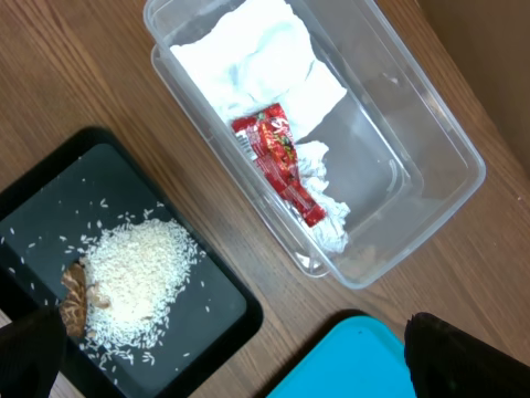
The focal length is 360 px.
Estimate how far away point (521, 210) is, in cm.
47.3
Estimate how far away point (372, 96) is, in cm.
42.0
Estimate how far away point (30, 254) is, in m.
0.373
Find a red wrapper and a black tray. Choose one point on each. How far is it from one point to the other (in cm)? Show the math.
Red wrapper: pixel (262, 131), depth ~ 37.7 cm
Black tray: pixel (89, 171), depth ~ 38.3 cm
Difference across the image ~ 18.9 cm
Depth difference = 38.3 - 37.7 = 0.6 cm
Total distance = sqrt(difference across the image**2 + depth difference**2) = sqrt(18.9**2 + 0.6**2) = 18.9 cm
